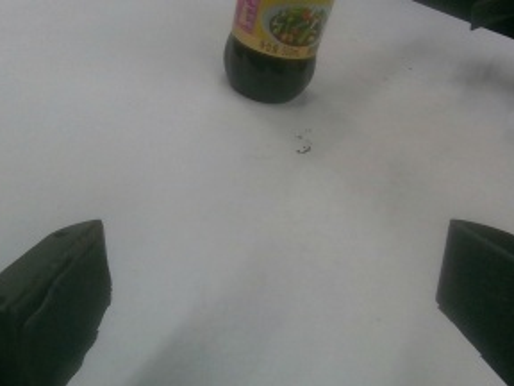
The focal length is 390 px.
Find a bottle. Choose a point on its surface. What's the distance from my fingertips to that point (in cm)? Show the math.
Where the fingertips would meet: at (268, 240), depth ≈ 11.4 cm
Bottle: at (279, 25), depth ≈ 23.1 cm
Forward = object depth - fingertip depth = 23.1 - 11.4 = 11.7 cm
Right of the fingertips ≈ 1.6 cm
Down from the fingertips ≈ -12.0 cm
Total distance = √(forward² + right² + down²) = √(11.7² + 1.6² + (-12.0)²) = 16.8 cm
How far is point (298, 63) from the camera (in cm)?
25.3
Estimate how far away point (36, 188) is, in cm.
18.4
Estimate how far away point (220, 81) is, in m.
0.285
